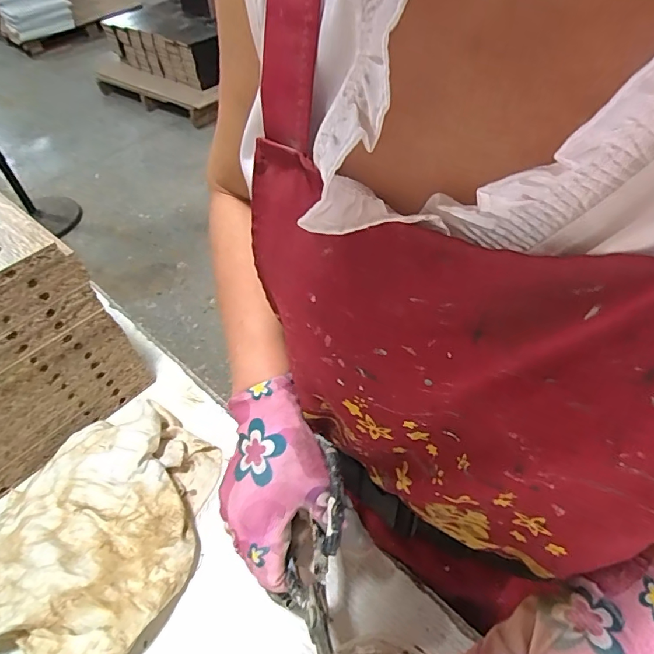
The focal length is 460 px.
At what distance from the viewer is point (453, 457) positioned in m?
0.245

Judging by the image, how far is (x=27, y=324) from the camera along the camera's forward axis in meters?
0.394

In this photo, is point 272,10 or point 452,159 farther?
point 272,10

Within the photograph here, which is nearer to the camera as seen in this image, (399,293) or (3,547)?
(399,293)

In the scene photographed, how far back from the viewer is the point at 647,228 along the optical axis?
0.132 m

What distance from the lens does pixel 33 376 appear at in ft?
1.378

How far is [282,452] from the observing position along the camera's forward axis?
1.081 feet

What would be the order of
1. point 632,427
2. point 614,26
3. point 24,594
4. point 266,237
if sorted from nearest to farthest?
point 614,26
point 632,427
point 266,237
point 24,594

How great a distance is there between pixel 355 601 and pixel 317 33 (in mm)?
383

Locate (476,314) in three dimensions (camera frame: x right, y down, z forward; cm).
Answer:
(5.9, -0.5, 17.9)

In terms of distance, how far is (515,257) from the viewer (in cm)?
15.8

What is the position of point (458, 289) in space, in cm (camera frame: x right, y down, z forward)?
(5.1, -1.4, 17.7)

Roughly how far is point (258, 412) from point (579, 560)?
0.224m

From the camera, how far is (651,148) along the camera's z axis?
0.128m

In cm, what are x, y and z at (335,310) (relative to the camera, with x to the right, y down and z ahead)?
(0.5, -0.8, 22.9)

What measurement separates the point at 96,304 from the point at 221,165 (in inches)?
6.78

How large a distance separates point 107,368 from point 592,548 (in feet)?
1.436

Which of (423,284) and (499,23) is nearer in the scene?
(499,23)

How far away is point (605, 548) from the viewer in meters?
0.224

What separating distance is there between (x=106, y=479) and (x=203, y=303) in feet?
5.347

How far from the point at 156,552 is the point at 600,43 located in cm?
41.6

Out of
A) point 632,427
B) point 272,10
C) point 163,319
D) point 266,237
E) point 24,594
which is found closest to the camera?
point 632,427

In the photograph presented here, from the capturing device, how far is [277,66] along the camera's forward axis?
203 millimetres
